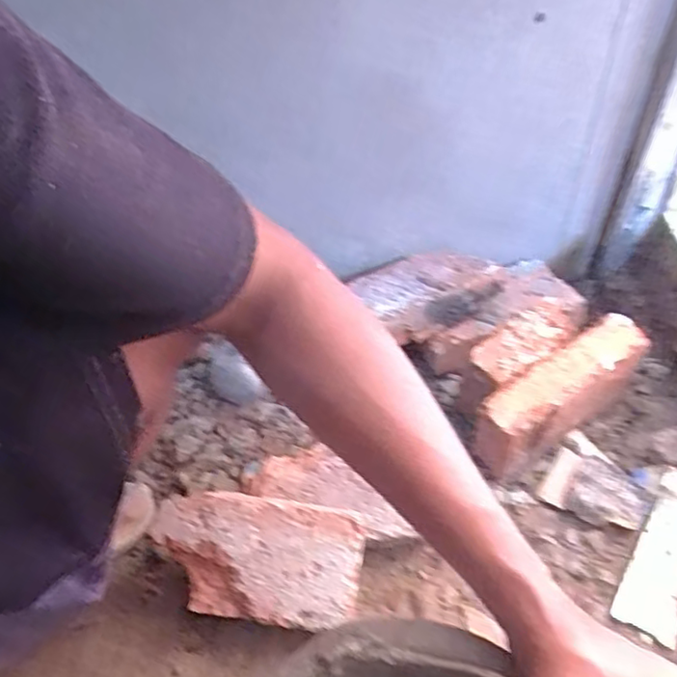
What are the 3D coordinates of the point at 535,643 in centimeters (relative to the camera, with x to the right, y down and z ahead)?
(10.2, 15.8, 32.0)

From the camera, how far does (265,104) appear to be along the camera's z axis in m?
0.643

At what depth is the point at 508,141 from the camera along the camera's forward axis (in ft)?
2.303

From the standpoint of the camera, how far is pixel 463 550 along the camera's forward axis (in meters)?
0.337

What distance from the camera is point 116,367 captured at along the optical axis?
34.5 centimetres

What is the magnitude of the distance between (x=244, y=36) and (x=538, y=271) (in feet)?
1.472

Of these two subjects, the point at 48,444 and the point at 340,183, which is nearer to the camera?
the point at 48,444

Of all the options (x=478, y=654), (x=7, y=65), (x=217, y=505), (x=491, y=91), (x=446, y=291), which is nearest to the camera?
(x=7, y=65)

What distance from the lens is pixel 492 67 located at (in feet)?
2.041

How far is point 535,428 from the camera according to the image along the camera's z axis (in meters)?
0.600

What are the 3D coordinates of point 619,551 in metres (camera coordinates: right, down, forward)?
(0.276, 0.209, 0.609)

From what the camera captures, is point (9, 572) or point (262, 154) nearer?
point (9, 572)

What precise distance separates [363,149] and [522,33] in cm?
19.3

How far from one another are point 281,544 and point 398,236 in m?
0.406

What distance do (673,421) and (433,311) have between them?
28.5 centimetres

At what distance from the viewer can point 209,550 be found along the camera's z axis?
0.544 metres

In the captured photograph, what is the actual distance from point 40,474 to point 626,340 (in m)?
0.549

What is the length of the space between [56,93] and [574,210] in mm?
678

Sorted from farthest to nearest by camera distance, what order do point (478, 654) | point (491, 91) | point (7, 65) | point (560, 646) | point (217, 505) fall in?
point (491, 91) > point (217, 505) > point (478, 654) > point (560, 646) > point (7, 65)

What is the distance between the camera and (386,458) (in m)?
0.349

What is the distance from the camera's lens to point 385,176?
71.2 centimetres

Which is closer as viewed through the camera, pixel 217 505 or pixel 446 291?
pixel 217 505

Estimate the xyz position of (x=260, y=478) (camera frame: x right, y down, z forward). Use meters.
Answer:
(-0.078, 0.141, 0.625)
